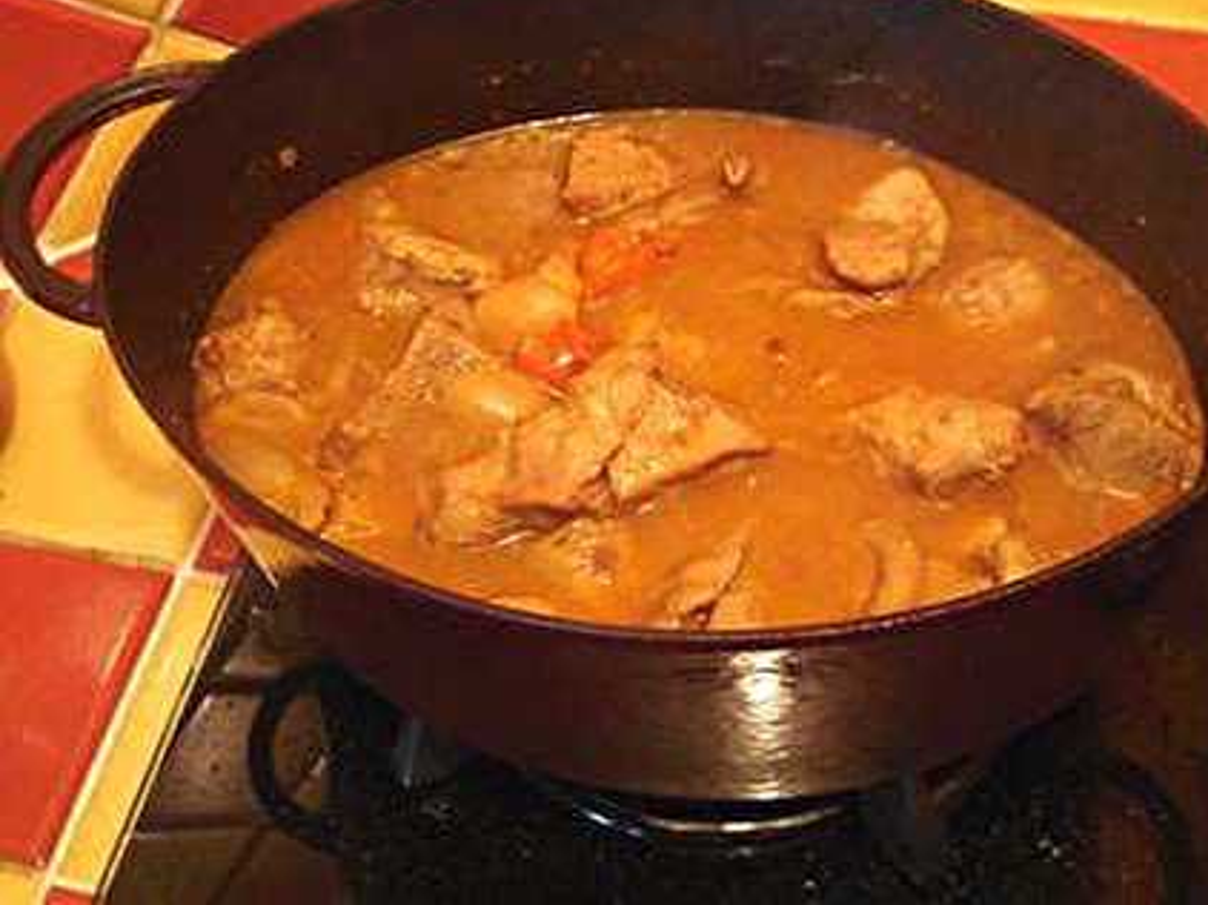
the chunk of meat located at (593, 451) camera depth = 0.715 m.
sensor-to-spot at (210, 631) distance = 0.758 m.
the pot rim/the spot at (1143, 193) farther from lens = The spot at (1143, 193).
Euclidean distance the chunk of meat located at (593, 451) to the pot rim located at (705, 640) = 0.132 m.
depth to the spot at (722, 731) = 0.636 m.
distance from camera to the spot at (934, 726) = 0.649 m.
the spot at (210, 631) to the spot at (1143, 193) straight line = 0.289 m.
